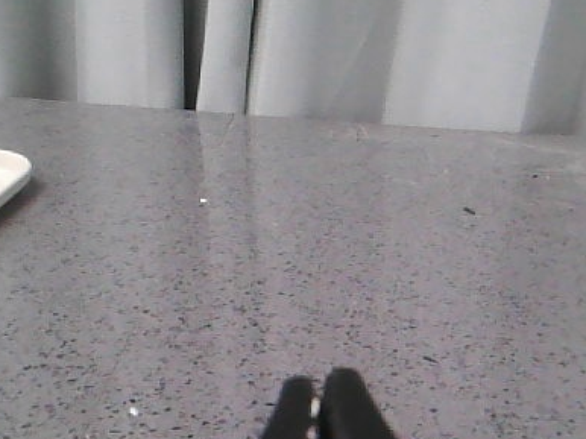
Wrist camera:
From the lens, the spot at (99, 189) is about 0.455 m away.
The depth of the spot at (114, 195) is 0.449 m.
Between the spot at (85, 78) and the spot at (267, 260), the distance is 0.349 m.
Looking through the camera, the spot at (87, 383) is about 0.277 m away.
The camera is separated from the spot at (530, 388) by 0.288 m.
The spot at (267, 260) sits 0.379 m from the camera.
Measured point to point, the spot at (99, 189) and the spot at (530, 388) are 0.280 m apart.
